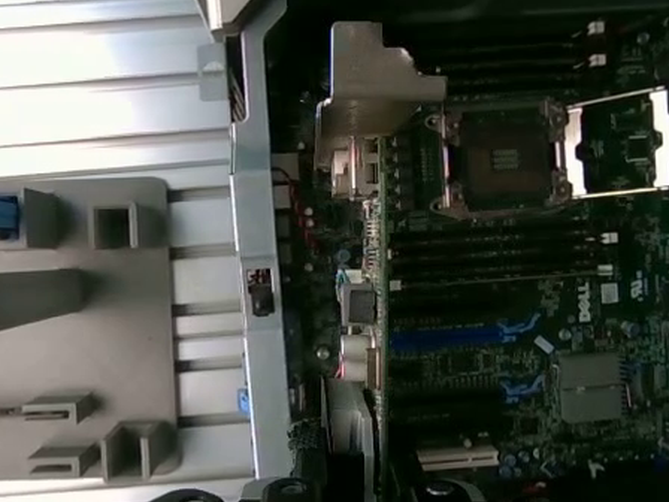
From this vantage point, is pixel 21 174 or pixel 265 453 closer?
pixel 265 453

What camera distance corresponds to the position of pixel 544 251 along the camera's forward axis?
1.307ft

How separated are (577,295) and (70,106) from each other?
0.37 meters

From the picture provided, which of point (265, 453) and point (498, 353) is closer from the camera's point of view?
point (265, 453)

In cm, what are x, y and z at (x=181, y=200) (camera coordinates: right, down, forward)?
(-10.7, -3.5, 40.9)

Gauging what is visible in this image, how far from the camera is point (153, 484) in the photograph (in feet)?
1.34

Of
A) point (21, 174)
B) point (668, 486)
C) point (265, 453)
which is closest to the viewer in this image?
point (265, 453)

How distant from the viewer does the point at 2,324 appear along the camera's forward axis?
28.4cm

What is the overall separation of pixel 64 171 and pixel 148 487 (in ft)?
0.76

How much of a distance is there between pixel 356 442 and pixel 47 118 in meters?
0.36

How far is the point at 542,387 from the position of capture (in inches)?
15.77

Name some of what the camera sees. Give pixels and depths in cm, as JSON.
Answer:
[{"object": "motherboard", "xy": [590, 284], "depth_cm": 40.3}]

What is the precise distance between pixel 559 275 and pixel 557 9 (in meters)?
0.17

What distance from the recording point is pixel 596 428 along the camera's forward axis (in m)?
0.40

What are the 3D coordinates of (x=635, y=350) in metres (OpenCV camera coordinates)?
(0.207, 0.069, 0.405)

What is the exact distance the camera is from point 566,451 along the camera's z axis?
0.40 meters

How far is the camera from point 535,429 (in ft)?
1.31

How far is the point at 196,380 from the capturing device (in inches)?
16.14
